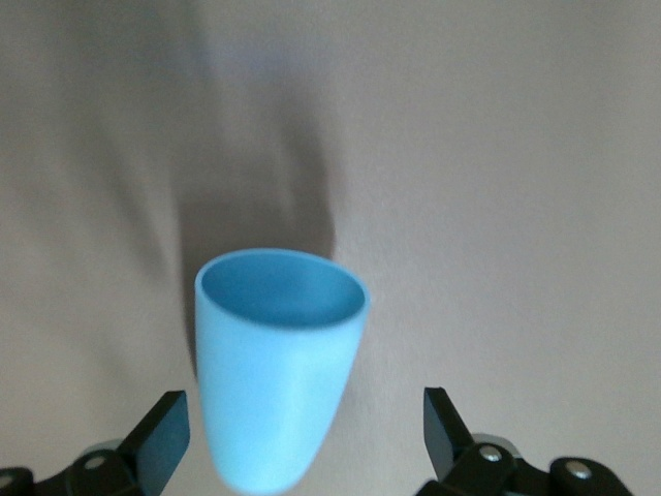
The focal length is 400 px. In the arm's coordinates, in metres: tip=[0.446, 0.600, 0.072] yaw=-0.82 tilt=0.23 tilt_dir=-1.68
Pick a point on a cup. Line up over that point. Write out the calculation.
Cup: at (281, 314)
Going straight down, the gripper lands at: (306, 395)
Error right in the image ≈ -0.008 m
Error up in the image ≈ 0.014 m
Image right, in the arm's axes = (cos(yaw), sin(yaw)) = (cos(-0.82), sin(-0.82)) = (0.682, -0.731)
Image up, in the arm's axes = (-sin(yaw), cos(yaw)) = (0.731, 0.682)
Move = error right * image right + error up * image up = -0.008 * (0.682, -0.731) + 0.014 * (0.731, 0.682) = (0.005, 0.015) m
Goal = tip + move = (0.446, 0.600) + (0.005, 0.015) = (0.451, 0.615) m
Length of the move = sqrt(0.005^2 + 0.015^2) = 0.016 m
Lined up before moving (within 0.02 m)? 0.016 < 0.02, so yes
